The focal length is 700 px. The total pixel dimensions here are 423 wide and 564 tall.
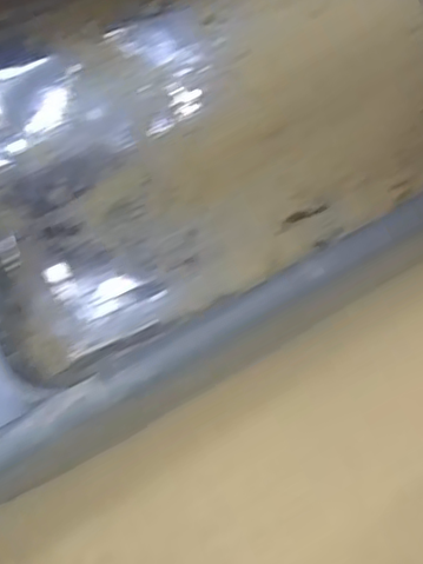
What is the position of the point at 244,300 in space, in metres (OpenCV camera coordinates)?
(0.015, 0.008, 0.315)

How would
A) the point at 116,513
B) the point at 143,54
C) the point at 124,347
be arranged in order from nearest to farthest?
1. the point at 116,513
2. the point at 124,347
3. the point at 143,54

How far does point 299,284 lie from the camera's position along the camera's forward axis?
0.31 m

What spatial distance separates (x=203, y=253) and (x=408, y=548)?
8.15 inches

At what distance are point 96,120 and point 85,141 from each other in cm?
1.7

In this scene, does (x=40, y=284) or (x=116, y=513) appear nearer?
(x=116, y=513)

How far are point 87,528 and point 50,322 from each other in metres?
0.12

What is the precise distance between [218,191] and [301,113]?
8.0 centimetres

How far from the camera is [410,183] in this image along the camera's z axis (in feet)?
1.50

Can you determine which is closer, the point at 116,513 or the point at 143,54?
the point at 116,513

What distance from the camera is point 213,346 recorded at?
1.017 ft

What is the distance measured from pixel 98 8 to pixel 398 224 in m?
0.28

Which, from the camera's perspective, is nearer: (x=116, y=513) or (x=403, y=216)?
(x=403, y=216)

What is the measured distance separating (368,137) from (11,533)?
316mm

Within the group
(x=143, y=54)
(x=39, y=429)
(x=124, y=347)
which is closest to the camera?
(x=39, y=429)

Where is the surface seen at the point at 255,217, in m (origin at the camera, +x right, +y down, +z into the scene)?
(0.029, -0.044, 0.464)

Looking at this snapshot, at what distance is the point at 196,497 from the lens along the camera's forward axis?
39.5 cm

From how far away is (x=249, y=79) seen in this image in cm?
48.1

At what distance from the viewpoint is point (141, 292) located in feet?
1.49

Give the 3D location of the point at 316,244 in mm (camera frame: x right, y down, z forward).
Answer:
(69, -26, 461)

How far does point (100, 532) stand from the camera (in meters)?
0.38

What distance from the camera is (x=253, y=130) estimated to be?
1.553 feet

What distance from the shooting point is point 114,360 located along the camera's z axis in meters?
0.44
